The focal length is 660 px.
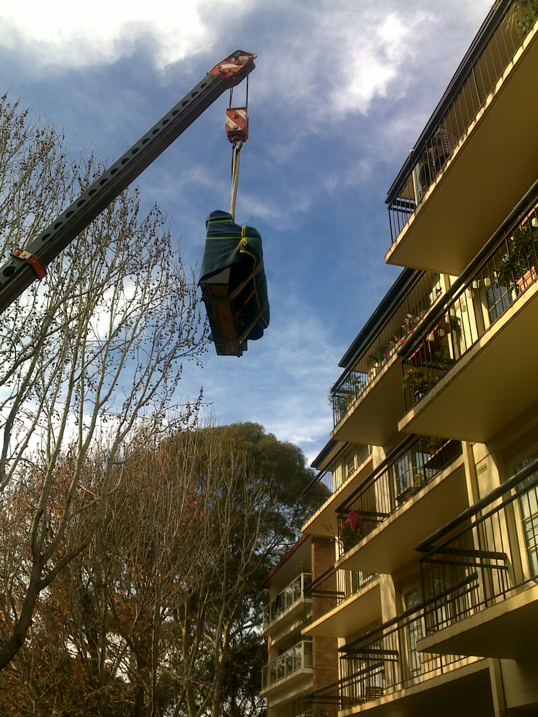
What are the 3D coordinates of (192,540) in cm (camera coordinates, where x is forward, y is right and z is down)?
(1935, -224, 534)

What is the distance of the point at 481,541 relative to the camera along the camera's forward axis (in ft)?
29.9

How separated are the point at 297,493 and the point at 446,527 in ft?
83.7

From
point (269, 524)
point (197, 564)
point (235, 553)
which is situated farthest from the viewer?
point (269, 524)

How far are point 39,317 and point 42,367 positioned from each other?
0.80m

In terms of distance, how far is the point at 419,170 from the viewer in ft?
41.5

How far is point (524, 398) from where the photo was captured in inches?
373

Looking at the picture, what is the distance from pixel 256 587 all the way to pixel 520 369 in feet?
86.2

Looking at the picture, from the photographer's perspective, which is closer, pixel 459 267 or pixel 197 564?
pixel 459 267

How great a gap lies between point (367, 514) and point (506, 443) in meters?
5.24

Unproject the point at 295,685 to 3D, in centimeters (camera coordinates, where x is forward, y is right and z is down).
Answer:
(2488, 98, 1235)

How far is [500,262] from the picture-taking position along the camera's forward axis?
9149 mm

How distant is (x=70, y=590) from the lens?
593 inches

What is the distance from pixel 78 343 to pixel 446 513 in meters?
7.25

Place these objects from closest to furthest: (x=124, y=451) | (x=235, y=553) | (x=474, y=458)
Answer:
(x=474, y=458), (x=124, y=451), (x=235, y=553)

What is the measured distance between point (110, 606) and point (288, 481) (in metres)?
17.9

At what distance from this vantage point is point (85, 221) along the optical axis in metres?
6.79

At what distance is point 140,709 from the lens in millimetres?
17035

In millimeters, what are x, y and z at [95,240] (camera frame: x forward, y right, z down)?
(11774, -3100, -2103)

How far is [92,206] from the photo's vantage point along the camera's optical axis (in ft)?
22.5

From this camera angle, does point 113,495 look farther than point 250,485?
No

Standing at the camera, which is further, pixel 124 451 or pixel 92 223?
pixel 124 451

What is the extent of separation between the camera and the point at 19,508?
16.1 meters
